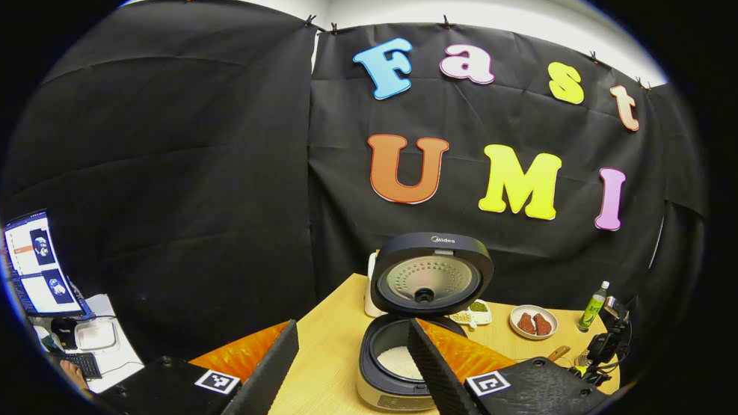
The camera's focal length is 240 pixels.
Query: How far is point column 340, row 170 from me, looking through this camera?
Result: 0.943 meters.
Query: What distance is point column 336, row 352 from the camera at?
Result: 0.461 meters.
Query: please estimate depth for point column 257, row 258
Result: 0.792 meters.
Query: distance point column 336, row 352 and point column 538, row 234
Result: 0.825 meters.
Query: How far off is point column 472, row 359 from whoever took this picture?
Result: 0.082 meters.
